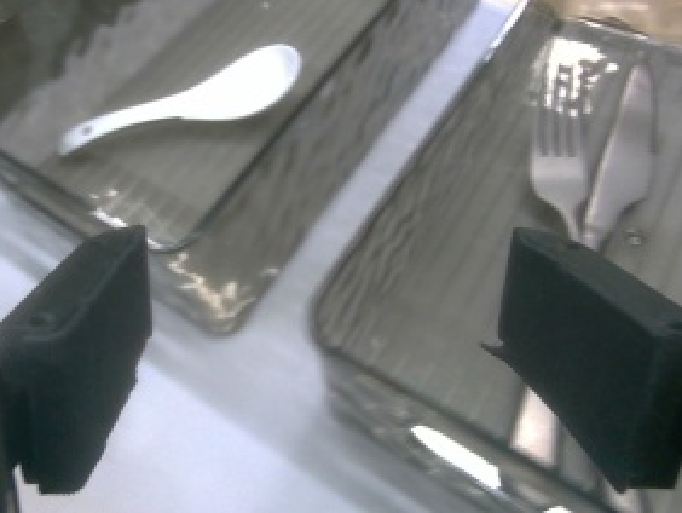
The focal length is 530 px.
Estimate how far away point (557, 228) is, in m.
0.227
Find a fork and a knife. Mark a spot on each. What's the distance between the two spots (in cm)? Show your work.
Fork: at (562, 185), depth ≈ 23.7 cm
Knife: at (625, 165), depth ≈ 23.9 cm
Gap across the image ≈ 3.2 cm
Depth gap = 23.9 − 23.7 = 0.2 cm
Total distance = √(gap across the image² + depth gap²) = √(3.2² + 0.2²) = 3.2 cm
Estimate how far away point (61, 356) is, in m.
0.064
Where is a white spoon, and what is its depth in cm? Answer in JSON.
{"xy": [250, 83], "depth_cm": 27.0}
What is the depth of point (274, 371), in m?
0.209
